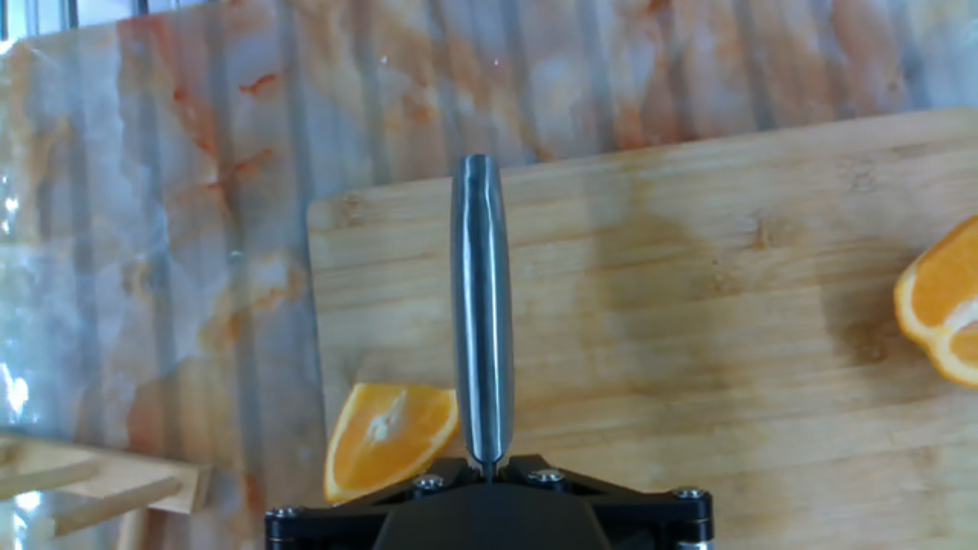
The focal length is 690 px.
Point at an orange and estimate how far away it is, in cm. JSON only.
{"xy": [399, 419], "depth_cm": 29.8}
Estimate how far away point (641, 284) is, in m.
0.33
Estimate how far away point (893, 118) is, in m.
0.34
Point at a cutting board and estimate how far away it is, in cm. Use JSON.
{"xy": [725, 375], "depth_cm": 32.6}
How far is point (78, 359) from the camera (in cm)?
35.7
